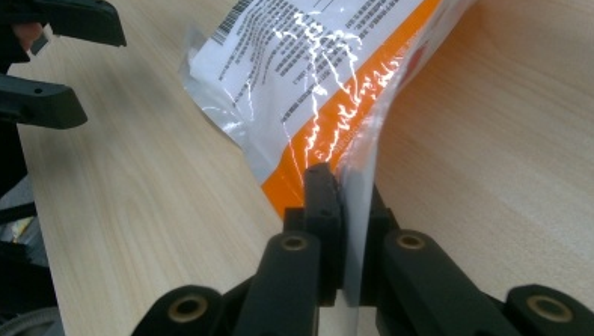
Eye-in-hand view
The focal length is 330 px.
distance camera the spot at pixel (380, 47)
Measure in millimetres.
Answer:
126 millimetres
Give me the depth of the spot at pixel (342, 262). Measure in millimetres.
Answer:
82 millimetres
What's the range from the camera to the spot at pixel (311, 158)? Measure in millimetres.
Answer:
113 millimetres
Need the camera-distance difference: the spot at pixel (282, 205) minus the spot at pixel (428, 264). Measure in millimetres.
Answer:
55 millimetres
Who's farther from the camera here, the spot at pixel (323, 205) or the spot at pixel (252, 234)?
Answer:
the spot at pixel (252, 234)
